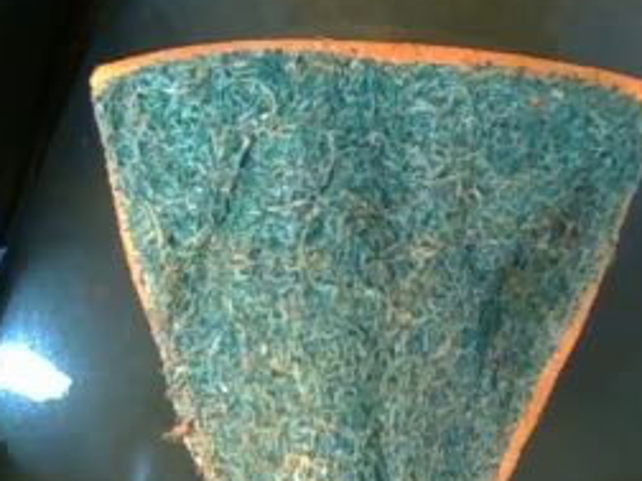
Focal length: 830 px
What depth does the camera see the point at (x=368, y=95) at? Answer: 0.085 metres
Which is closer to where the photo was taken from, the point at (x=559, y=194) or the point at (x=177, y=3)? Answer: the point at (x=559, y=194)
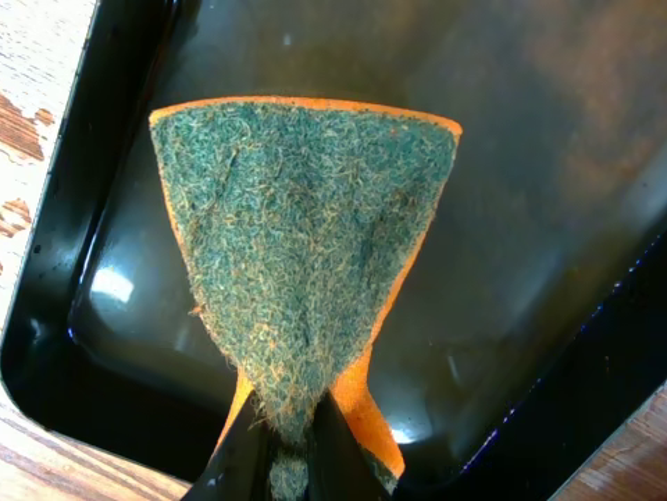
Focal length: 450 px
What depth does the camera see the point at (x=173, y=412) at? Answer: 0.167 metres
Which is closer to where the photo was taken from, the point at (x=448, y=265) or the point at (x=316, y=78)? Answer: the point at (x=316, y=78)
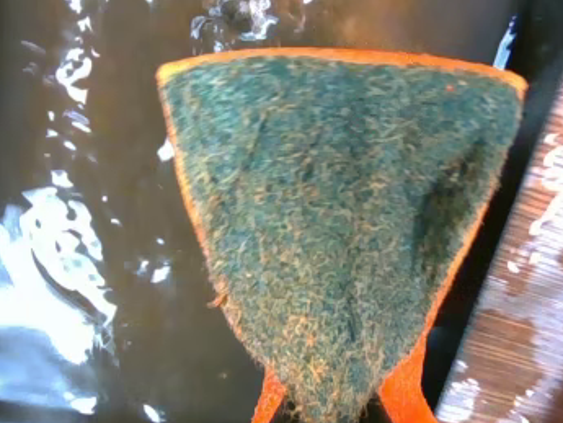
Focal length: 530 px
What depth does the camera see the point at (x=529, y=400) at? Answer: 0.226 metres
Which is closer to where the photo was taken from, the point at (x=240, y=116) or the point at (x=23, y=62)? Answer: the point at (x=240, y=116)
